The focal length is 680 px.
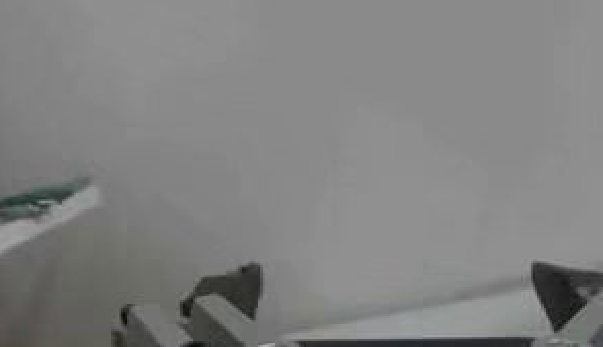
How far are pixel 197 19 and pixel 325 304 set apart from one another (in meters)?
0.32

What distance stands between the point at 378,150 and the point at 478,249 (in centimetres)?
14.0

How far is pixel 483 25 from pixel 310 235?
0.28m

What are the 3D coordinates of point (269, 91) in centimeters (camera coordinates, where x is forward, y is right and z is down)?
(68.7, -3.1, -8.4)

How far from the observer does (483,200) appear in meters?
0.66

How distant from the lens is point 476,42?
623 millimetres

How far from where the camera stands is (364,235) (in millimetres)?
696

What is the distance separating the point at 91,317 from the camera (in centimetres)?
79.9

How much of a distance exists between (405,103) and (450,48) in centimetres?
6.9

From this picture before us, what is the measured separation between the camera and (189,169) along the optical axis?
2.390 ft

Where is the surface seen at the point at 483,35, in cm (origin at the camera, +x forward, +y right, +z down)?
(62.0, 17.3, -13.0)

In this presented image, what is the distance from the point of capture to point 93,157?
0.75 metres

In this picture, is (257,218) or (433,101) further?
(257,218)

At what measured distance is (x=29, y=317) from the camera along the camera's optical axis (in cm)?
82.1

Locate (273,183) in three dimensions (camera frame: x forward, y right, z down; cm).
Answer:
(70.8, -2.7, 0.9)

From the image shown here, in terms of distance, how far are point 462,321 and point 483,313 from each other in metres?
0.02

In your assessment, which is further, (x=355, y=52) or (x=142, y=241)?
(x=142, y=241)

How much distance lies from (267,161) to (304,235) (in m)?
0.09

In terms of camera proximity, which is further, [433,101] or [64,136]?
[64,136]

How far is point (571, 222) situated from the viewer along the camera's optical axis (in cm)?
64.0

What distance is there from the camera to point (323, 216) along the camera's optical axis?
0.70m
